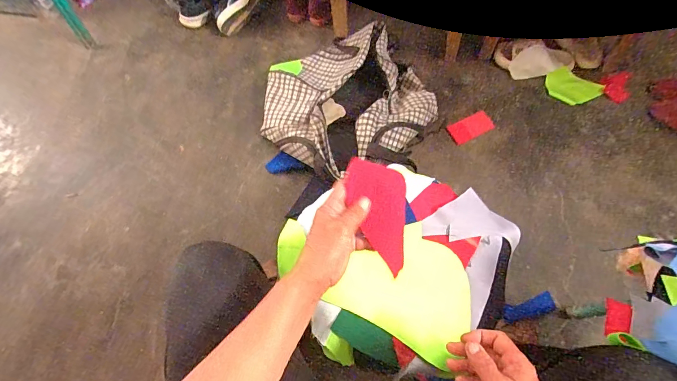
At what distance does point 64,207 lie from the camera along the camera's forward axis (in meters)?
1.050

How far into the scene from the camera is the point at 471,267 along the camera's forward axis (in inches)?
22.58

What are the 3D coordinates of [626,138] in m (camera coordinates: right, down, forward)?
(0.831, -0.151, 1.062)

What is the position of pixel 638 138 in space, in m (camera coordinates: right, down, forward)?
(0.864, -0.150, 1.058)

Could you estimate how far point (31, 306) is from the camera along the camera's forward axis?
91.7 cm

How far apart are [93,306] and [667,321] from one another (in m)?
1.102

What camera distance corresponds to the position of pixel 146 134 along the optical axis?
1137 mm

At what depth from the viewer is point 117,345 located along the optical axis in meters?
0.876

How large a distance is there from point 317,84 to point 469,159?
0.497m

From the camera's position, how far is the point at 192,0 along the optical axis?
134.0 centimetres

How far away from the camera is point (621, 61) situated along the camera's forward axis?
1.134 meters

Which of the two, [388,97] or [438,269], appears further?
[388,97]

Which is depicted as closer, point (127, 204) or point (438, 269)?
point (438, 269)

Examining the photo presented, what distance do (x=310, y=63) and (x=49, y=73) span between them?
940 millimetres

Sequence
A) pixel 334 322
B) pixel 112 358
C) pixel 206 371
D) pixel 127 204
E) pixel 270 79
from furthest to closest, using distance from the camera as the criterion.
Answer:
1. pixel 270 79
2. pixel 127 204
3. pixel 112 358
4. pixel 334 322
5. pixel 206 371

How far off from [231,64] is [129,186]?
0.519m

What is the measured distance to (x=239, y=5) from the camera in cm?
128.4

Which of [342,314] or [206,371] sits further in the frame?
[342,314]

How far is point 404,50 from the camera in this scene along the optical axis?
1164mm

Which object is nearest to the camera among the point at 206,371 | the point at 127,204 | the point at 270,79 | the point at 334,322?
the point at 206,371

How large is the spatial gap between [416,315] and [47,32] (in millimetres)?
1625

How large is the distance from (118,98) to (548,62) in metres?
1.379

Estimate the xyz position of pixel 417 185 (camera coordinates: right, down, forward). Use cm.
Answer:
(14.2, -1.0, 65.7)
